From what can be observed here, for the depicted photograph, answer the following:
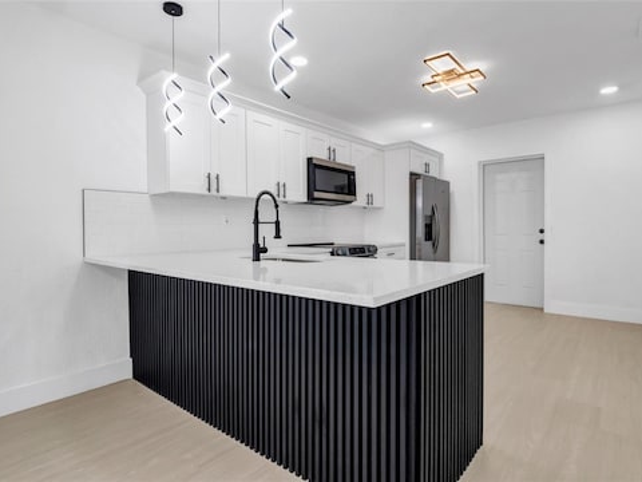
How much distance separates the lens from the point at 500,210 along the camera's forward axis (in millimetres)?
5437

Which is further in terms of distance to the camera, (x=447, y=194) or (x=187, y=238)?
(x=447, y=194)

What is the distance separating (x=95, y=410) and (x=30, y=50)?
7.64 feet

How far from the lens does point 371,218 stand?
5.30 metres

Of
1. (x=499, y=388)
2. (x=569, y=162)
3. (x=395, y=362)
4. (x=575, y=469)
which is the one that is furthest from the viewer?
(x=569, y=162)

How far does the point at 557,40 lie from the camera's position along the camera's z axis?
113 inches

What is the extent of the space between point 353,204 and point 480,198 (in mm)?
2061

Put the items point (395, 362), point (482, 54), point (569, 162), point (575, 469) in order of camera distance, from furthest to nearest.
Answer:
point (569, 162) → point (482, 54) → point (575, 469) → point (395, 362)

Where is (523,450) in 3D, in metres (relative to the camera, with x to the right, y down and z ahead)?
(1.02, 1.05, 1.86)

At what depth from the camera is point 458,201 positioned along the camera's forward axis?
18.5ft

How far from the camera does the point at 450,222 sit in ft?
18.6

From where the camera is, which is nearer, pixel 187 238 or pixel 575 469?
pixel 575 469

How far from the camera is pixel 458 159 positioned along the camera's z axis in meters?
5.64

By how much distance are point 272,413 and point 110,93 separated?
2.59m

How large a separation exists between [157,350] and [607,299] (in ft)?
16.0

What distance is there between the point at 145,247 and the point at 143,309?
21.2 inches

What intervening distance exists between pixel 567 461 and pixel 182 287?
2244 mm

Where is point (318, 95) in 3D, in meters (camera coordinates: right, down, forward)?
(-0.01, -1.58, 4.23)

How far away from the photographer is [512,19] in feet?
8.56

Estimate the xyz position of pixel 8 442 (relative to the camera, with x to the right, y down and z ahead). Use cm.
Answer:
(-166, 108, 222)

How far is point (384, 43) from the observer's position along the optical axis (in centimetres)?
302

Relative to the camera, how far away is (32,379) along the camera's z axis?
268 centimetres
